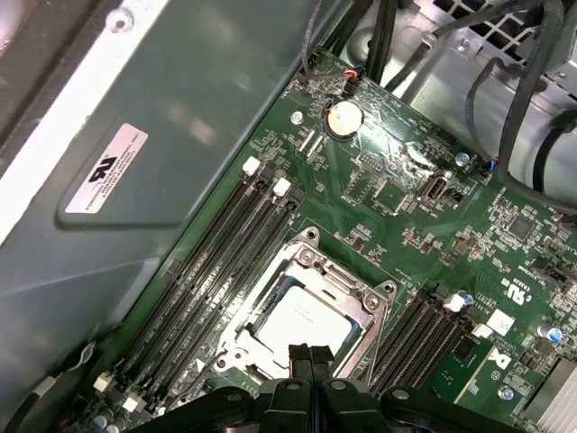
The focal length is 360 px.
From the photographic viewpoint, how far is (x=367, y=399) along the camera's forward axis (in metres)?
0.102

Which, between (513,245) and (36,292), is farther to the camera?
(513,245)

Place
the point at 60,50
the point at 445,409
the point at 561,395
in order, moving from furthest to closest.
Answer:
1. the point at 561,395
2. the point at 445,409
3. the point at 60,50

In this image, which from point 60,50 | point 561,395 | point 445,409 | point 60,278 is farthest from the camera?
point 561,395

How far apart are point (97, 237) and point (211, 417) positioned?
0.072 metres

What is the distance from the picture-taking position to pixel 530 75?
14.4 cm

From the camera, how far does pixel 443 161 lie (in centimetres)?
21.1

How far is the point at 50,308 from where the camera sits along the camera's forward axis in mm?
129

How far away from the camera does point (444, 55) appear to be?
0.225 m

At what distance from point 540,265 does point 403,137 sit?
111 millimetres

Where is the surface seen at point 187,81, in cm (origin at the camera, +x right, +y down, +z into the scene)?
(-3.2, -4.5, 11.4)

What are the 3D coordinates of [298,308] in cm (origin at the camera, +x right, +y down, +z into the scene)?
(0.6, 5.0, 20.4)

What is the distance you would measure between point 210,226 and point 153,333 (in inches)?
2.86

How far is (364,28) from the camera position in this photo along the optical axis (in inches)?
8.95

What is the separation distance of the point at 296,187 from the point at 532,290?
0.503 feet

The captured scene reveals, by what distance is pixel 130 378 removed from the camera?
20.4 cm

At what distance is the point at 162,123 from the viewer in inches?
4.54

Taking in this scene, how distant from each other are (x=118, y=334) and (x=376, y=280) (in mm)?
158

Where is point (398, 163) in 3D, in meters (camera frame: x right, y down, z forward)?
(0.065, -0.034, 0.211)

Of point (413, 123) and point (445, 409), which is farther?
point (413, 123)

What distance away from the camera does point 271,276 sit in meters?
0.211

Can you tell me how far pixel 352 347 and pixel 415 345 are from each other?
0.120 ft

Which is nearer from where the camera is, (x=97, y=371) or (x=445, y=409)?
(x=445, y=409)
